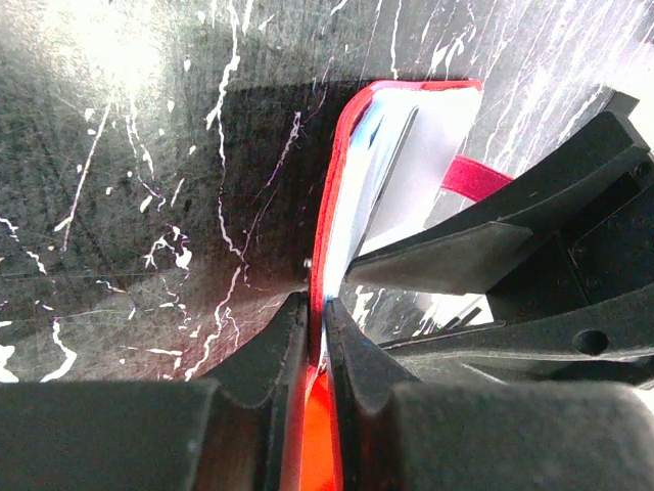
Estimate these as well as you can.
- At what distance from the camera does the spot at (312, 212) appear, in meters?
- It's 0.183 m away.
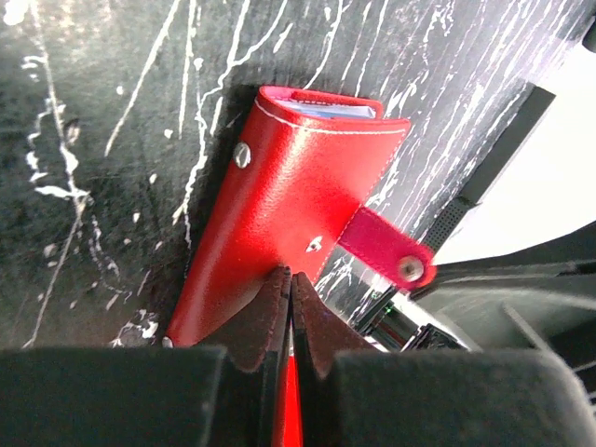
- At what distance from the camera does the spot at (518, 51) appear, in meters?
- It's 0.300 m away.
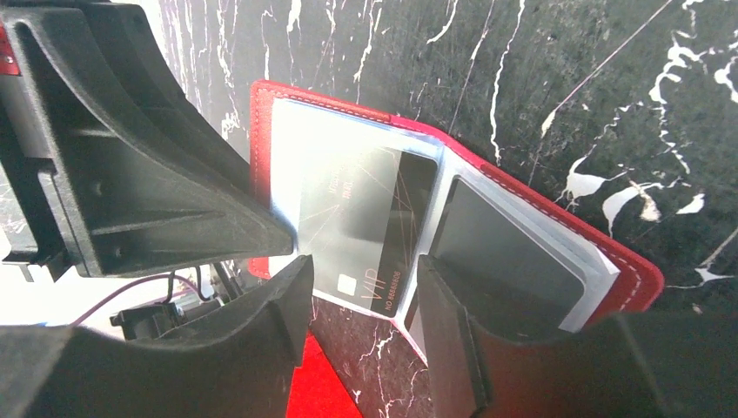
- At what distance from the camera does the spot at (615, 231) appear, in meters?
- It's 0.098 m away.
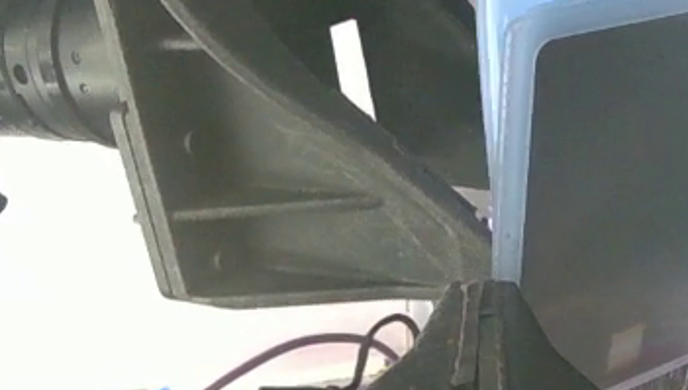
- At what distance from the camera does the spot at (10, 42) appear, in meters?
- It's 0.257 m away.
